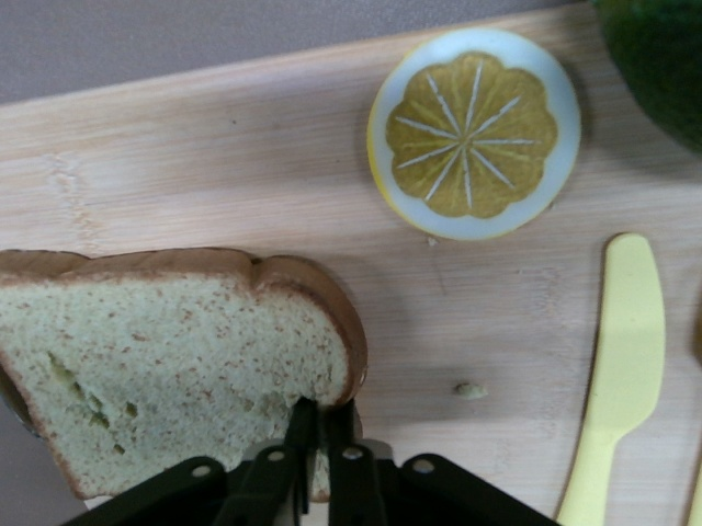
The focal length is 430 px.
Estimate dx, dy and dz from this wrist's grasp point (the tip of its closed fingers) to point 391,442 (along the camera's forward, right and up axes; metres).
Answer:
(0.012, 0.026, -0.014)

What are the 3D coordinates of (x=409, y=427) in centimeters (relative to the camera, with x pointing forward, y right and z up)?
(17.1, 2.3, -6.6)

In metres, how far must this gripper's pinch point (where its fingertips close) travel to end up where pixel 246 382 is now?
0.035

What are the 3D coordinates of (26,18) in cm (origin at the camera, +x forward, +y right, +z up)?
(13.4, -10.3, 7.8)

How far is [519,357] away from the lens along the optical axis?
15.1 cm

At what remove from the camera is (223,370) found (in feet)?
0.492

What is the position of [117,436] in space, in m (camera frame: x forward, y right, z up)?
(0.171, -0.096, -0.070)

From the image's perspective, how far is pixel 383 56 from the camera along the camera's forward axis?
0.117 metres

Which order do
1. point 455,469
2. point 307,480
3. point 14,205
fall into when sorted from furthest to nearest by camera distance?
1. point 14,205
2. point 307,480
3. point 455,469

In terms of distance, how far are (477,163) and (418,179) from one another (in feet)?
0.057

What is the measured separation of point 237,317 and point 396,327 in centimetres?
5.5

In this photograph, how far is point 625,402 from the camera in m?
0.151

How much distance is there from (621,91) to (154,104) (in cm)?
13.5

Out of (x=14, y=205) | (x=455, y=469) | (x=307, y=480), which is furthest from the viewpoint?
(x=14, y=205)

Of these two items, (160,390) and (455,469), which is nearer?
(455,469)

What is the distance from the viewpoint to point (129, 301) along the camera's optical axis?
143mm

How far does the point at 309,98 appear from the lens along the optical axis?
0.124 meters

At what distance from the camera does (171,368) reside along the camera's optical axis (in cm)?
15.3

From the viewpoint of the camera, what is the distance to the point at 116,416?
6.55 inches

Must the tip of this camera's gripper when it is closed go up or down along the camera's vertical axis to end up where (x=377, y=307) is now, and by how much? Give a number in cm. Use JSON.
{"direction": "up", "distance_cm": 4.5}

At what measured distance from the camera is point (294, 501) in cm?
11.4

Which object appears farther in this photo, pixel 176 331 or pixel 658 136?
pixel 176 331

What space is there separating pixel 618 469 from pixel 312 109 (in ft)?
0.581

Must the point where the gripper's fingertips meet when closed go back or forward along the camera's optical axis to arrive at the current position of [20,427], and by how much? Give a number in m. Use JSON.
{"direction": "forward", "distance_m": 0.054}

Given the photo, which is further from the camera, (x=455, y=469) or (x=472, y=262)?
(x=472, y=262)

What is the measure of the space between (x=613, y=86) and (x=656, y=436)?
12.9 cm

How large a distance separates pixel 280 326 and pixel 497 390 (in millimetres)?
85
